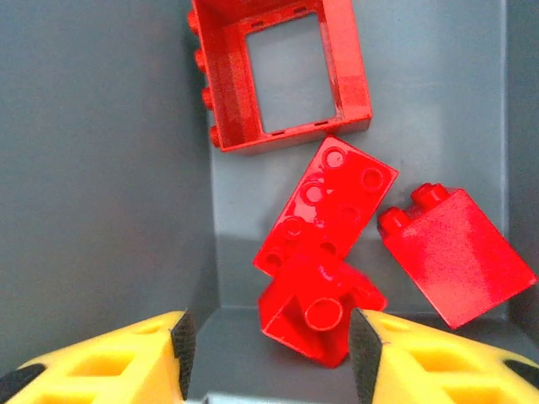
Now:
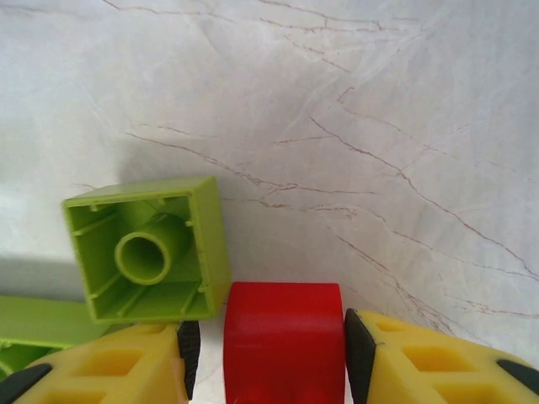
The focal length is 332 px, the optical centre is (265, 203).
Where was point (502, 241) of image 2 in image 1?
out of view
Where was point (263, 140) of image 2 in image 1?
out of view
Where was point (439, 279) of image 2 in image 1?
out of view
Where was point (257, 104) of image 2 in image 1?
out of view
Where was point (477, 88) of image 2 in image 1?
out of view
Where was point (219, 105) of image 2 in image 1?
out of view
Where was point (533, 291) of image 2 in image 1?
out of view
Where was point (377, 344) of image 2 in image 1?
on the gripper
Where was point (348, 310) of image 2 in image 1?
on the gripper
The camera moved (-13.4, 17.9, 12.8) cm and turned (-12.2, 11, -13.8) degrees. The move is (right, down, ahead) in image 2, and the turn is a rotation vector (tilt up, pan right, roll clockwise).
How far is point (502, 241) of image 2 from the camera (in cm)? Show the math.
Same point in image 1: out of view, so can't triangulate
Estimated depth ≈ 8.9 cm
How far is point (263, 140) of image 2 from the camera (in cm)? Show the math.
Same point in image 1: out of view, so can't triangulate
Estimated depth ≈ 8.9 cm
